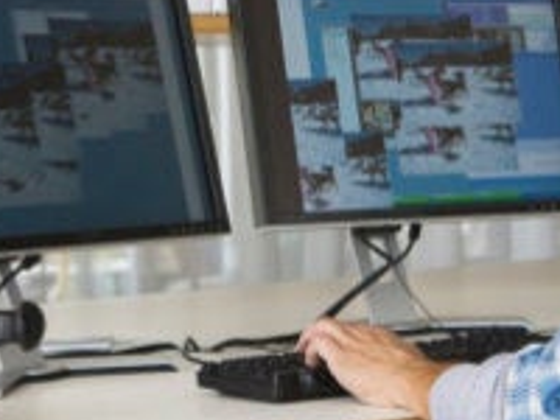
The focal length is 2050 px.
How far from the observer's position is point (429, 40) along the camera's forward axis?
7.60 ft

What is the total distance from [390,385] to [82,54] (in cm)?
50

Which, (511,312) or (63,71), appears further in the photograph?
(511,312)

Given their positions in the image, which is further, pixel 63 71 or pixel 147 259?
pixel 147 259

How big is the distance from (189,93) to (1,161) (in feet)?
0.90

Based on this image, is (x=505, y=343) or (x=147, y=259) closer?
(x=505, y=343)

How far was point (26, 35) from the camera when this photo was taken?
2.00m

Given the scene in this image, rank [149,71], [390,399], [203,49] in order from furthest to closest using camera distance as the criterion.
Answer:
[203,49], [149,71], [390,399]

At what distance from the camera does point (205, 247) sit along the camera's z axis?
3.39 meters

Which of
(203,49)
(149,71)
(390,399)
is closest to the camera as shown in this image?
(390,399)

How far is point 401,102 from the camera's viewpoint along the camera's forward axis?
7.51 feet

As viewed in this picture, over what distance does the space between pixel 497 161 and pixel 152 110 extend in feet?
1.46

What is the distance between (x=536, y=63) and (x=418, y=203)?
0.24m

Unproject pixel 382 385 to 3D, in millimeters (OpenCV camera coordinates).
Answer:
(90, 154, 1809)

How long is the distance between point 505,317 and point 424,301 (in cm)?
28

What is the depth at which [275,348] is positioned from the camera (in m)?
2.23

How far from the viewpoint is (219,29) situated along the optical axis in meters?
2.80

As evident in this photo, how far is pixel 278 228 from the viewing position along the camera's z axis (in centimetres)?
222

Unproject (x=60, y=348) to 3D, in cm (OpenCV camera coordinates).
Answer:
(-23, 14, 214)

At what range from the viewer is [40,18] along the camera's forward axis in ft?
6.62

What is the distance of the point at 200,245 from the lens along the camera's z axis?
11.1 ft

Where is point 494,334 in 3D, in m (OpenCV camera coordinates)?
(0.22, 0.13, 2.12)

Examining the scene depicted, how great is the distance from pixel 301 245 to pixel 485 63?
1.21 m
